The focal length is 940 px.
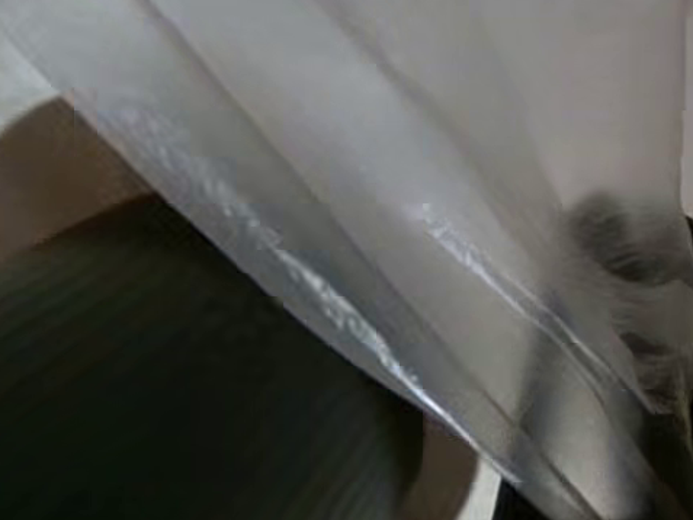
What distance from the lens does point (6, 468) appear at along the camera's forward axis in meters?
0.29

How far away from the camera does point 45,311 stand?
352mm

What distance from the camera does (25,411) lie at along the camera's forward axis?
0.31 meters

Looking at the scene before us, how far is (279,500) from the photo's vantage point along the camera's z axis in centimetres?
34.1

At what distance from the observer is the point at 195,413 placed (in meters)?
0.33

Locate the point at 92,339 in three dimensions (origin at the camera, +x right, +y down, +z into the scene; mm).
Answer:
(-83, 27, 343)

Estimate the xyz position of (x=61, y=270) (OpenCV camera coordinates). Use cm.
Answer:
(-10.3, 0.4, 38.1)

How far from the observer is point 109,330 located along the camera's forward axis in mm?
348

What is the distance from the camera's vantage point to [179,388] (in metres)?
0.34

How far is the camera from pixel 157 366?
34.1cm

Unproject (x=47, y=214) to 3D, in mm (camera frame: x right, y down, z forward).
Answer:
(-137, -22, 486)

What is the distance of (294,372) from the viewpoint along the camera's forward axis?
377 mm
